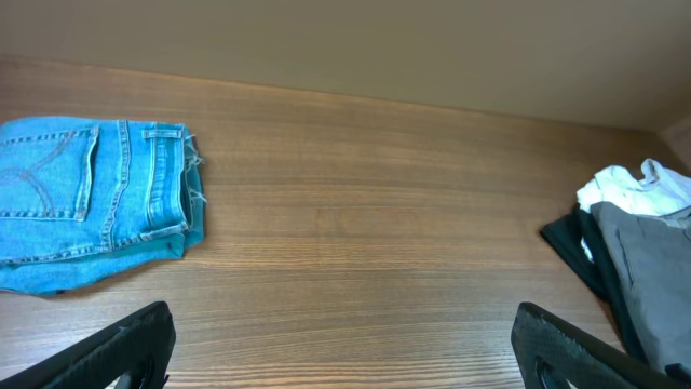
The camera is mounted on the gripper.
**what is distance of the spot at (220, 249) to the camera
[A] 0.47 meters
[B] 0.27 meters**
A

**Find the real distance, not the image one, between the spot at (363, 354) and the spot at (180, 178).
[A] 1.33 meters
[B] 0.33 meters
[C] 0.66 meters**
B

**Tell me the distance from the viewpoint to the spot at (180, 178).
[A] 2.04 meters
[B] 0.47 meters
[C] 4.25 meters
[D] 0.98 meters**
B

**Measure how far the spot at (178, 64) and the spot at (136, 141) are from each other.
[A] 0.22 meters
[B] 0.12 meters
[C] 0.06 meters
[D] 0.43 meters**
A

